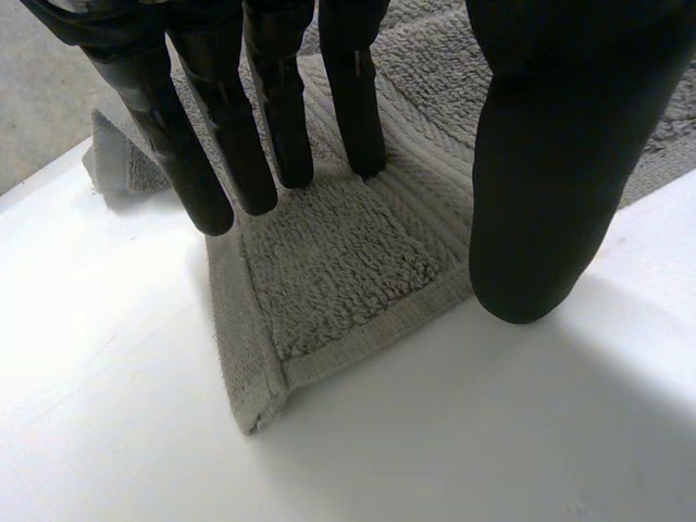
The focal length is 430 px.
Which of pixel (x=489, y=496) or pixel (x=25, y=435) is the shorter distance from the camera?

pixel (x=489, y=496)

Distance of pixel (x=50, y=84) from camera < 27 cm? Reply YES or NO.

NO

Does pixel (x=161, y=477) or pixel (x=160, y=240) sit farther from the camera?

pixel (x=160, y=240)

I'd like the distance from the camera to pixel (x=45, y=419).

14.8 cm

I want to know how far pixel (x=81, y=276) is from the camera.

23.8 cm

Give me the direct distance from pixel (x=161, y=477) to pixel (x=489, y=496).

8.4 cm

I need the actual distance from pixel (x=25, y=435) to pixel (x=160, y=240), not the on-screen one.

10.3 cm

